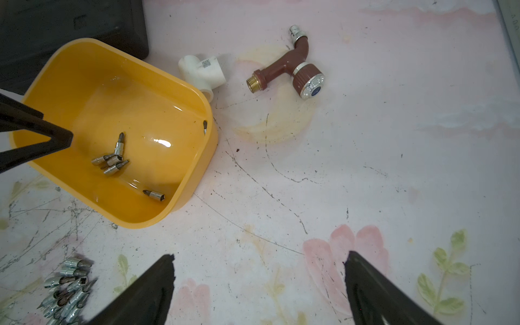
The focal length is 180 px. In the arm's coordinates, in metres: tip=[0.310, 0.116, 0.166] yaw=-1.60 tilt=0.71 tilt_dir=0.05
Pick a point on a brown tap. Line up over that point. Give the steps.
Brown tap: at (309, 78)
Going straight down, the gripper lands at: (266, 229)
Offset right in the picture: about 0.057 m
Offset up in the picture: about 0.176 m
Picture right, in the arm's axes = (cos(yaw), sin(yaw)) = (cos(-1.60), sin(-1.60)) = (-0.029, -1.000)
Picture up, in the arm's axes = (-sin(yaw), cos(yaw)) = (1.000, -0.029)
Move = offset right * picture right + offset up * picture up = 0.057 * (-0.029, -1.000) + 0.176 * (1.000, -0.029) = (0.174, -0.062) m
New position = tip + move = (0.310, 0.116) + (0.174, -0.062) = (0.484, 0.054) m
Distance to move = sqrt(0.174^2 + (-0.062)^2) = 0.185 m
Lined up already (within 0.02 m)? 0.185 >= 0.02, so no
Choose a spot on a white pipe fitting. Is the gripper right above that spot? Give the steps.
White pipe fitting: at (201, 73)
Going straight down, the gripper lands at: (266, 229)
Offset right in the picture: about -0.088 m
Offset up in the picture: about 0.192 m
Picture right, in the arm's axes = (cos(yaw), sin(yaw)) = (cos(-1.60), sin(-1.60)) = (-0.029, -1.000)
Picture up, in the arm's axes = (-sin(yaw), cos(yaw)) = (1.000, -0.029)
Move = offset right * picture right + offset up * picture up = -0.088 * (-0.029, -1.000) + 0.192 * (1.000, -0.029) = (0.195, 0.082) m
New position = tip + move = (0.310, 0.116) + (0.195, 0.082) = (0.505, 0.198) m
Distance to move = sqrt(0.195^2 + 0.082^2) = 0.212 m
Lined up (within 0.02 m)? 0.212 >= 0.02, so no
